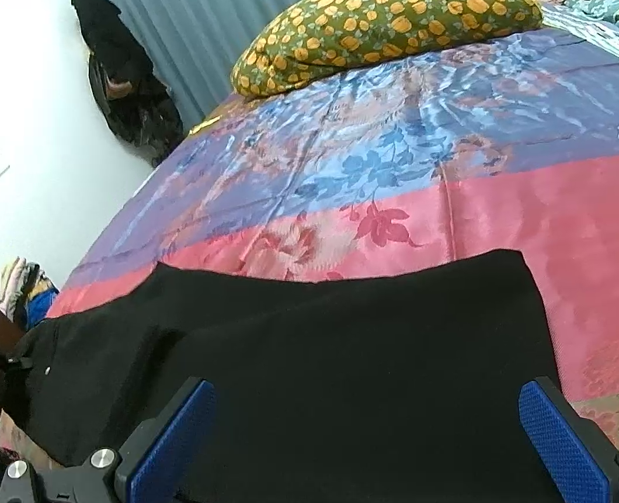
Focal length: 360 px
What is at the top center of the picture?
It is a green pillow with a yellow flower-like pattern.

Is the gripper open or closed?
Wide open

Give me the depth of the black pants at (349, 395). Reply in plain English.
I'd say 180 mm.

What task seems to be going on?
Folding or handling a garment

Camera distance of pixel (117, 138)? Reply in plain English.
Estimated at 2282 mm.

